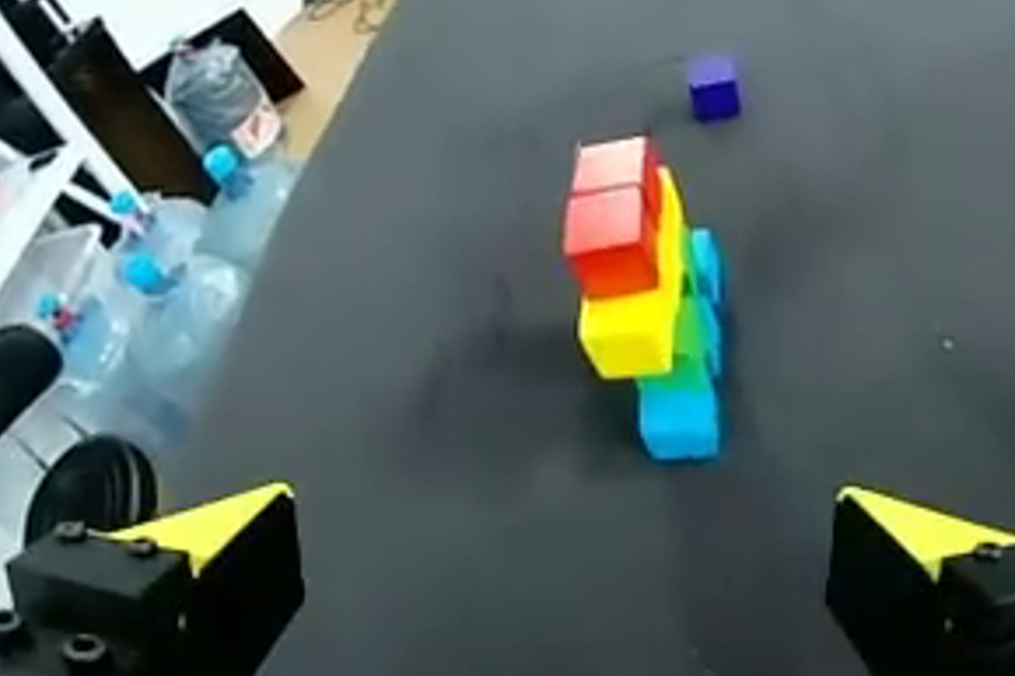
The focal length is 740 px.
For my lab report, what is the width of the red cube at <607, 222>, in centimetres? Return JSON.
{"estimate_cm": 3.5}
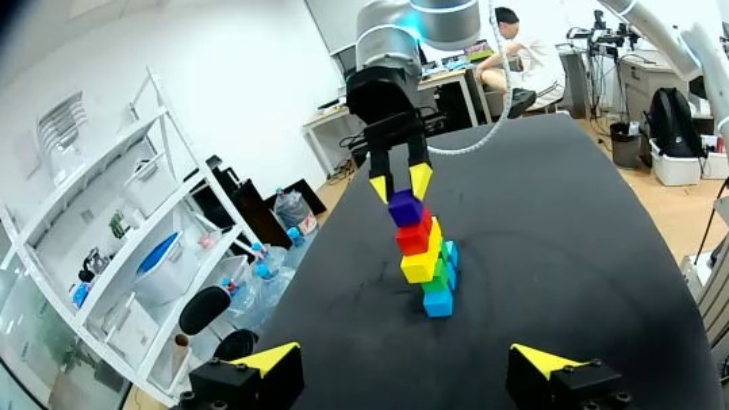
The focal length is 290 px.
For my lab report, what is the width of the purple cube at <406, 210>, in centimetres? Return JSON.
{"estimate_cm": 3.7}
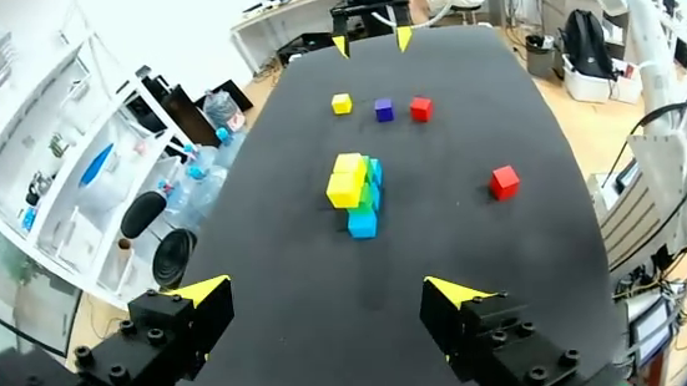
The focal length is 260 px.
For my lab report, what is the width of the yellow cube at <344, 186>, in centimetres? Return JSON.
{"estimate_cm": 3.8}
